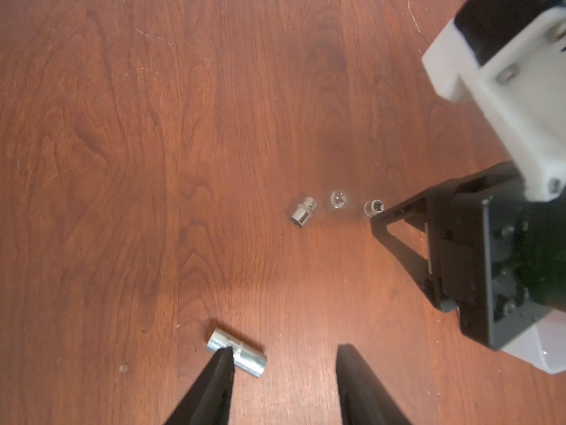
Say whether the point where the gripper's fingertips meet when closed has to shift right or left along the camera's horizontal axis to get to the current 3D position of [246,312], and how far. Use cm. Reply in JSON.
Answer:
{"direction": "left", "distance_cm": 3.3}

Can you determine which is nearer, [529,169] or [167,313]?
[529,169]

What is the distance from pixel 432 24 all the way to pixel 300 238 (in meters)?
0.32

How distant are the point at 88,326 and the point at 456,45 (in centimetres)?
28.7

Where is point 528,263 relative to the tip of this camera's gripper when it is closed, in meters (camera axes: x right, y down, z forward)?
(0.102, -0.032, 0.004)

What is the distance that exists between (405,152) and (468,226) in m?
0.19

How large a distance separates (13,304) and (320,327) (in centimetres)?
23.5

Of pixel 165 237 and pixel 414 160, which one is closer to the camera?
pixel 165 237

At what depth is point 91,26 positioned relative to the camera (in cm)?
22.7

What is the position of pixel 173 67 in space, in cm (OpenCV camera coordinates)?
(-10.5, -13.0, 23.3)

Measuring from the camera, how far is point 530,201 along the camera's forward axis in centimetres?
9.8

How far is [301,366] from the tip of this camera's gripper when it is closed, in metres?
0.13

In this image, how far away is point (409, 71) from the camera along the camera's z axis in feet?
0.94

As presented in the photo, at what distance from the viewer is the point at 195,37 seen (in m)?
0.24

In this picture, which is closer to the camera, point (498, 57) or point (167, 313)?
point (498, 57)

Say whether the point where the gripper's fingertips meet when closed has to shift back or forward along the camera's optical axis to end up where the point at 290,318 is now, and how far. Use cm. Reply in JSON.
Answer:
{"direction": "forward", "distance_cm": 11.4}

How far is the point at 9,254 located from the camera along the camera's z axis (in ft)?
0.59

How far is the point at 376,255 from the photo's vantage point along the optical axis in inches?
9.18

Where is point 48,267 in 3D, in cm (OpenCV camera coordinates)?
(-17.8, 3.9, 18.3)

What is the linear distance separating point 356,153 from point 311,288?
5.42 inches

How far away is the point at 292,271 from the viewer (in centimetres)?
21.6

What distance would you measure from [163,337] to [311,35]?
1.037ft

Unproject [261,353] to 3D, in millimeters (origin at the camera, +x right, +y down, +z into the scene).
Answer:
(-17, 106, 189)

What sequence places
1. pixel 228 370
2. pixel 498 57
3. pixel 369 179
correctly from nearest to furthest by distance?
pixel 228 370, pixel 498 57, pixel 369 179

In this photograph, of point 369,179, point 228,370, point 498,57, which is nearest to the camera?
point 228,370

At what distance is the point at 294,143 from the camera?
9.49 inches

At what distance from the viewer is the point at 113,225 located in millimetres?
197
